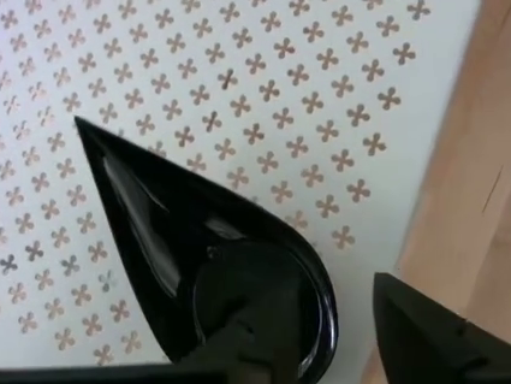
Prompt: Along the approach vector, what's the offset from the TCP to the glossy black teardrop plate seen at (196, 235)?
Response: 0.9 in

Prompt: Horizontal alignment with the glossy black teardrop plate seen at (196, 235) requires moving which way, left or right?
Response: Left

